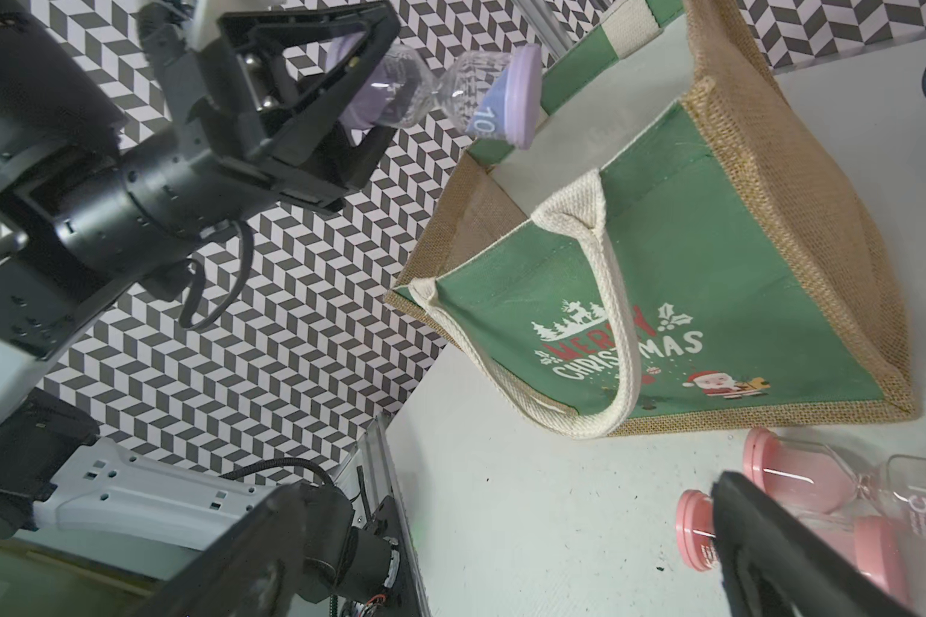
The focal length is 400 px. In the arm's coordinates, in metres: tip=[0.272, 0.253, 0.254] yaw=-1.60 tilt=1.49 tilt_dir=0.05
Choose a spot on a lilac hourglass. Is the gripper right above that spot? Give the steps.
Lilac hourglass: pixel (475, 88)
Spot straight below the gripper: below the picture
Error right in the picture ≈ 0.031 m
Error up in the picture ≈ 0.185 m
Picture right, in the arm's axes = (cos(yaw), sin(yaw)) = (cos(-1.60), sin(-1.60)) = (-0.029, -1.000)
Picture up, in the arm's axes = (-sin(yaw), cos(yaw)) = (1.000, -0.029)
Move = error right × picture right + error up × picture up = 0.031 × (-0.029, -1.000) + 0.185 × (1.000, -0.029) = (0.184, -0.036) m
Goal = tip + move = (0.272, 0.253) + (0.184, -0.036) = (0.456, 0.217) m
Length of the move = √(0.184² + (-0.036)²) = 0.187 m
Lined up (within 0.02 m)? 0.187 ≥ 0.02, so no
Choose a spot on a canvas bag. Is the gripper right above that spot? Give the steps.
Canvas bag: pixel (688, 294)
Spot straight below the gripper: below the picture
Error right in the picture ≈ 0.059 m
Error up in the picture ≈ 0.123 m
Picture right, in the arm's axes = (cos(yaw), sin(yaw)) = (cos(-1.60), sin(-1.60)) = (-0.029, -1.000)
Picture up, in the arm's axes = (-sin(yaw), cos(yaw)) = (1.000, -0.029)
Move = error right × picture right + error up × picture up = 0.059 × (-0.029, -1.000) + 0.123 × (1.000, -0.029) = (0.121, -0.063) m
Goal = tip + move = (0.272, 0.253) + (0.121, -0.063) = (0.393, 0.190) m
Length of the move = √(0.121² + (-0.063)²) = 0.136 m
Lined up (within 0.02 m)? 0.136 ≥ 0.02, so no
